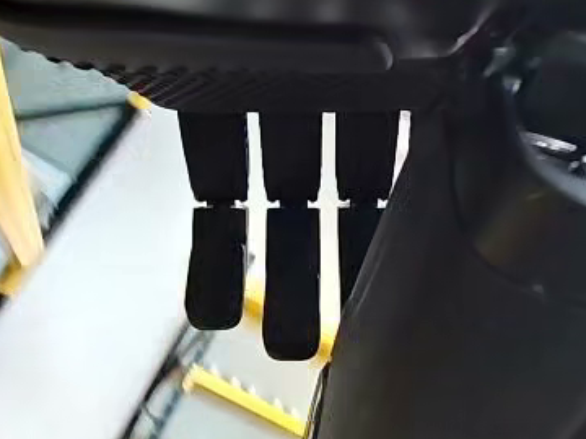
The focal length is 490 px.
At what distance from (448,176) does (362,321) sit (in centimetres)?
3.1

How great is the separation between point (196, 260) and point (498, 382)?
0.09 metres

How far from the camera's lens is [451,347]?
0.247ft

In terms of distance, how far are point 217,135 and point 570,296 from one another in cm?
9.7

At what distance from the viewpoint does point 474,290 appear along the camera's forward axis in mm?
69

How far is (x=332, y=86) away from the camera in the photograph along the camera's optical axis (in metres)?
0.08

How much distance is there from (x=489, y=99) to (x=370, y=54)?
1.6 centimetres

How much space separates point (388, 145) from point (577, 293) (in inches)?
2.84

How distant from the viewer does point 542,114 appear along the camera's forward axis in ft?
0.21

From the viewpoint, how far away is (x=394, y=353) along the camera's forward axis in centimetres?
8.0

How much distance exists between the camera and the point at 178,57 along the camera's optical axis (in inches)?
2.75

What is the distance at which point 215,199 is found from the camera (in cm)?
14.7

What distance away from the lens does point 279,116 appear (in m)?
0.13

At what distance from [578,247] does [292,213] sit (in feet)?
0.30

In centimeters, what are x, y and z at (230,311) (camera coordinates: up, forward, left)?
(-2.7, 14.5, 1.9)

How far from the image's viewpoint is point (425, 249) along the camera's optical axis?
70mm

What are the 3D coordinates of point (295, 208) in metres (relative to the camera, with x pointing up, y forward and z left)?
(0.003, 0.146, 0.000)

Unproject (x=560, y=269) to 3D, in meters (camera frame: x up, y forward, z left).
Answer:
(-0.007, 0.064, -0.035)
